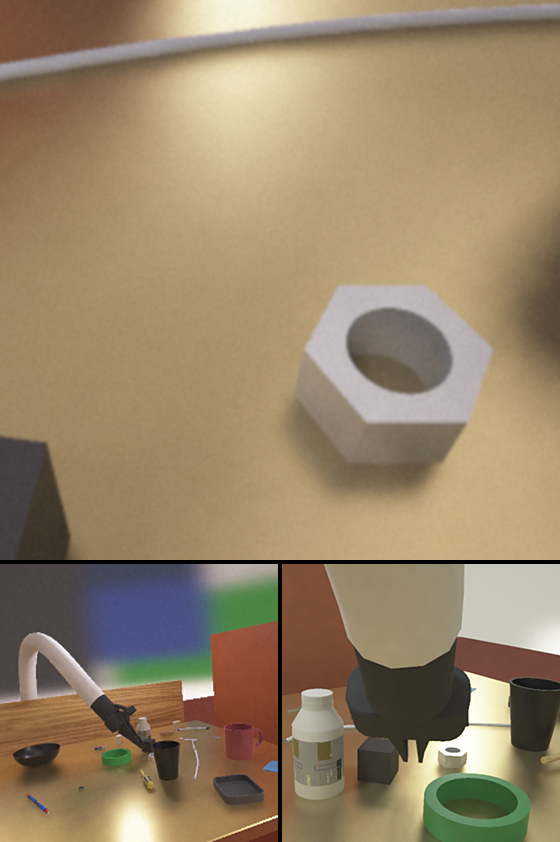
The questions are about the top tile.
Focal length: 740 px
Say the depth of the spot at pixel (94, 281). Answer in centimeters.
That's 17.4 cm.
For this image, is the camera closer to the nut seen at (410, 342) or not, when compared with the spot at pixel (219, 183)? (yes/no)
yes
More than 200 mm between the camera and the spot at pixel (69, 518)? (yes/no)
no
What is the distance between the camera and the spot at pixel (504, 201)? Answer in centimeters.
20.8 cm from the camera.
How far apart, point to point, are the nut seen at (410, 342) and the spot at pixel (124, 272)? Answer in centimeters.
Roughly 6.8 cm.
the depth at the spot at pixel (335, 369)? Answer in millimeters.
It's about 146 mm away.
